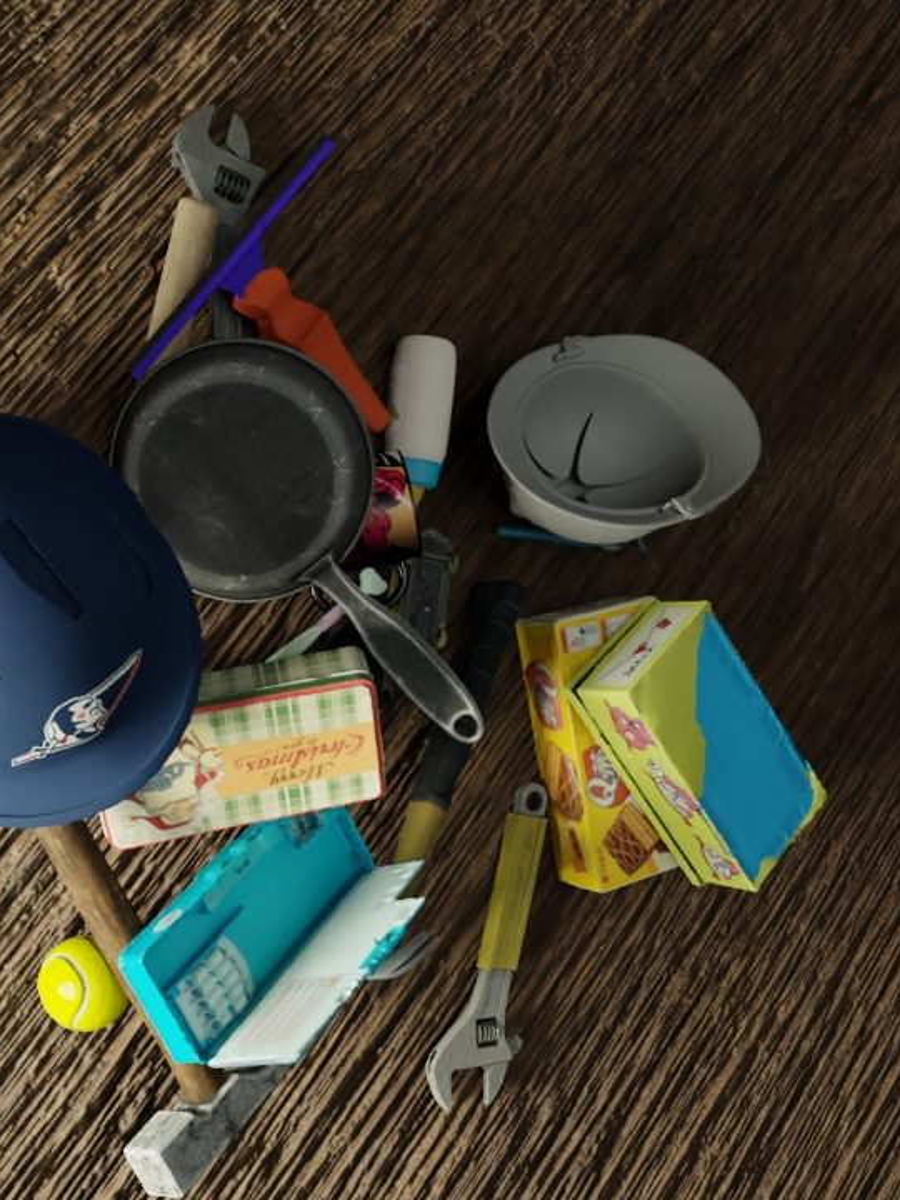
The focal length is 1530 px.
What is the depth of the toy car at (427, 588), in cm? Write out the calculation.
Edge pixels: (435, 530), (419, 636)
True size across the line of sight: about 8.5 cm
Apparent size = sqrt((435 - 419)^2 + (636 - 530)^2) = 107 px
Depth = focal length * true size / apparent size = 1530 * 8.5 / 107 = 121.5 cm
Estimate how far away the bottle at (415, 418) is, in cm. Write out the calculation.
Edge pixels: (435, 335), (414, 501)
True size across the line of sight: about 13.1 cm
Apparent size = sqrt((435 - 414)^2 + (501 - 335)^2) = 167 px
Depth = focal length * true size / apparent size = 1530 * 13.1 / 167 = 120.0 cm
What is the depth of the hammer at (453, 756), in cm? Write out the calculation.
Edge pixels: (498, 582), (392, 977)
True size across the line of sight: about 31.9 cm
Apparent size = sqrt((498 - 392)^2 + (977 - 582)^2) = 409 px
Depth = focal length * true size / apparent size = 1530 * 31.9 / 409 = 119.3 cm
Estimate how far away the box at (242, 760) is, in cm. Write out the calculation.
Edge pixels: (99, 817), (382, 760)
True size across the line of sight: about 20.3 cm
Apparent size = sqrt((382 - 99)^2 + (817 - 760)^2) = 289 px
Depth = focal length * true size / apparent size = 1530 * 20.3 / 289 = 107.5 cm
